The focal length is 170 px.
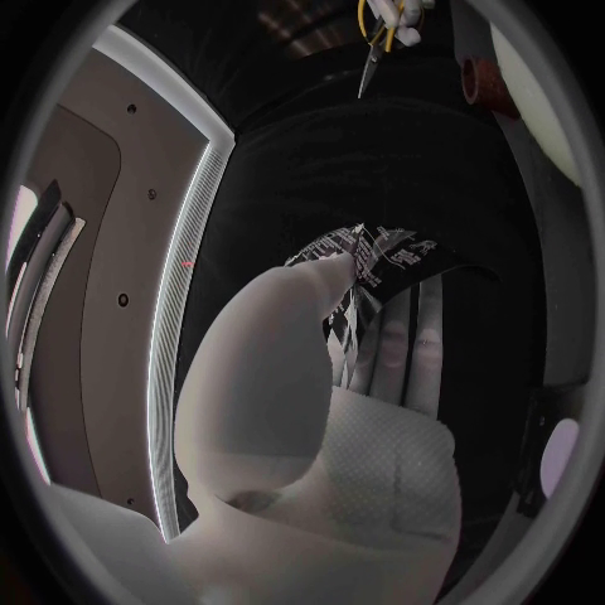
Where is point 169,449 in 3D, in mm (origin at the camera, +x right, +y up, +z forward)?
(-1023, -908, 867)

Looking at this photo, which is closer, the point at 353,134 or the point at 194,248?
the point at 353,134

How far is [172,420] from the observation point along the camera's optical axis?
922 mm

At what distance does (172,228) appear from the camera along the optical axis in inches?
36.94

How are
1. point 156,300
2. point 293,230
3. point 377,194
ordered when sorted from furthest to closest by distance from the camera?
point 156,300, point 293,230, point 377,194

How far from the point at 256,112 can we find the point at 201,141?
43.7cm

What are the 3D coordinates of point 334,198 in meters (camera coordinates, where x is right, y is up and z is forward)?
(0.122, 0.330, 0.642)

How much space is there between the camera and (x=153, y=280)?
887mm

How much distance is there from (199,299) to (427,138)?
1.39 meters

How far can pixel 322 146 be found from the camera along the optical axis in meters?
0.71

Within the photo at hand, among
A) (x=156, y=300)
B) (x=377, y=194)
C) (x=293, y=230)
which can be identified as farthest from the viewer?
(x=156, y=300)

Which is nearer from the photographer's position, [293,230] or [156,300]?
[293,230]

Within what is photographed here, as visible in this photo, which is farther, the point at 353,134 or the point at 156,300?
the point at 156,300

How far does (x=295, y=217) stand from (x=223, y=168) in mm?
910

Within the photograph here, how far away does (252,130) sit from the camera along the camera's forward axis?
3.451 ft

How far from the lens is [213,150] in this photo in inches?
39.95

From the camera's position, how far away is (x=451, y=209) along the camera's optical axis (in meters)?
0.42

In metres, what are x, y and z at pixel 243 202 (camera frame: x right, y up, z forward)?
(-0.360, 0.466, 0.921)

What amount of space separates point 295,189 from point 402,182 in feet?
1.55

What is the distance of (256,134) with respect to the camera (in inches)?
39.83

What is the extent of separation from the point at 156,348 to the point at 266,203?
1.09 meters

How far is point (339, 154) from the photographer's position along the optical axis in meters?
0.66

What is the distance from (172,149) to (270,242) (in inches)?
36.52
